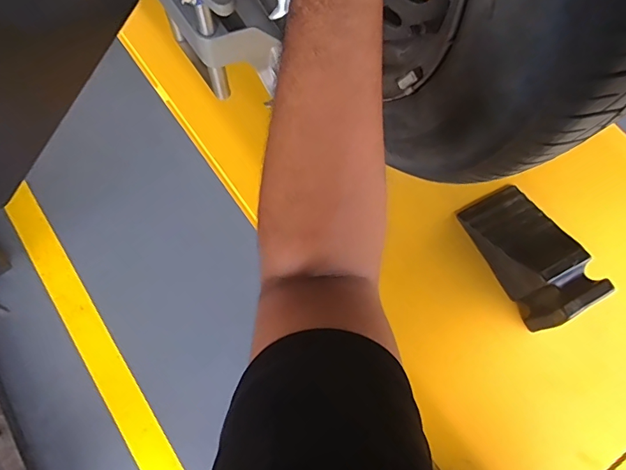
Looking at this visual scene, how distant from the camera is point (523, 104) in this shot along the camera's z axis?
29.3 centimetres

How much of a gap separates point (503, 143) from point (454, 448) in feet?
1.162

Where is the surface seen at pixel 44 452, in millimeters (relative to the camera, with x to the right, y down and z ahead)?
(-780, 633, 1361)

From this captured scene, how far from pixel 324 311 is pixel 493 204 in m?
0.422

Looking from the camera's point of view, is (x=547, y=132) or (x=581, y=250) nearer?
(x=547, y=132)

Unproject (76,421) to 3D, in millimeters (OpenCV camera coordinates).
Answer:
(-723, 569, 1426)

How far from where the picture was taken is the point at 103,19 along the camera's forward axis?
459 mm

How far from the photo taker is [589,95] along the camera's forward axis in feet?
0.879

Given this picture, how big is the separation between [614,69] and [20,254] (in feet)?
5.837

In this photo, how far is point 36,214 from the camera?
165.0 centimetres

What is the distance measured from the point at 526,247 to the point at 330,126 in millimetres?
376

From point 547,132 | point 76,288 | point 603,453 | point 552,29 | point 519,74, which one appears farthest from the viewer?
point 76,288

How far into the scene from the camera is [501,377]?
1.771 ft

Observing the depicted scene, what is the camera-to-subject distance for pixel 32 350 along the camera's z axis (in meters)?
1.469

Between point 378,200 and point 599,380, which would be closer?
point 378,200

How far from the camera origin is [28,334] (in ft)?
4.859

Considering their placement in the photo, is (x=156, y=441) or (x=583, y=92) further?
(x=156, y=441)

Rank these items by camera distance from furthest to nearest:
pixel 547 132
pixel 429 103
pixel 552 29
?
1. pixel 429 103
2. pixel 547 132
3. pixel 552 29

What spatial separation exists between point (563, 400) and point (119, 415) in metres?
1.314

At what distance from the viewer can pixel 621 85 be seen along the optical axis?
0.260 m

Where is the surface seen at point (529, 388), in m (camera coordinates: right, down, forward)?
(0.256, 0.181, 0.533)

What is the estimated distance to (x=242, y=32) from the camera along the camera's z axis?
17.36 inches

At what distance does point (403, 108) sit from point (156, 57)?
474 mm
